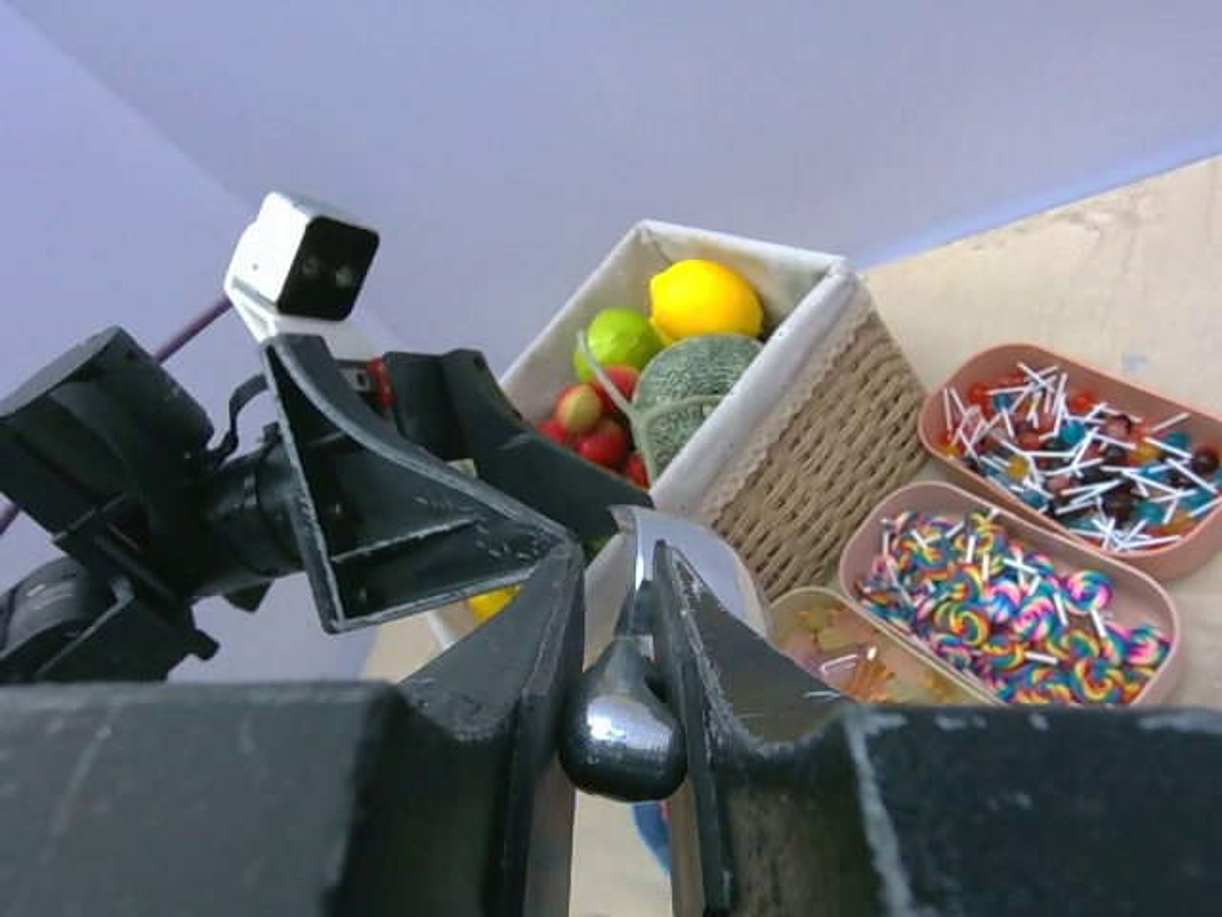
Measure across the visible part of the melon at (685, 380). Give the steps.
True size ≈ 9.5 cm
Opposite edges: (636, 440), (725, 332)
Apparent size = sqrt((725 - 636)^2 + (440 - 332)^2) = 140 px
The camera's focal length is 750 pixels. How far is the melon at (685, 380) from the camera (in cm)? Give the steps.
Distance from the camera = focal length * true size / apparent size = 750 * 9.5 / 140 = 50.9 cm
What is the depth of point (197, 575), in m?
0.309
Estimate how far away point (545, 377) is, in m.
0.643
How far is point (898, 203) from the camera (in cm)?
67.2
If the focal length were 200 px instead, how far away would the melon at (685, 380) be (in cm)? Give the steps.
Distance from the camera = focal length * true size / apparent size = 200 * 9.5 / 140 = 13.6 cm
